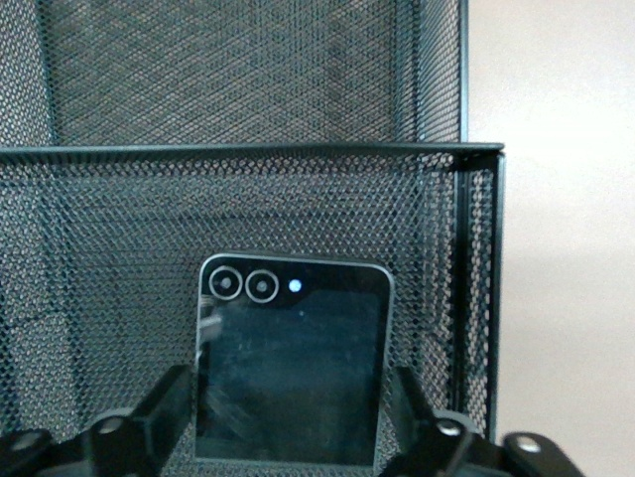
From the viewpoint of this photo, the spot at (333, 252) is 0.27 metres away.
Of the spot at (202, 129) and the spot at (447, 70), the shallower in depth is the spot at (447, 70).
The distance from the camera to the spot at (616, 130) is 0.27 metres.
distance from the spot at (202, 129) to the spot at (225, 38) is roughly 0.06 metres
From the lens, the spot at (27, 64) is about 0.24 metres away.
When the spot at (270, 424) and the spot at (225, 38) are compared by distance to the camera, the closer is the spot at (270, 424).
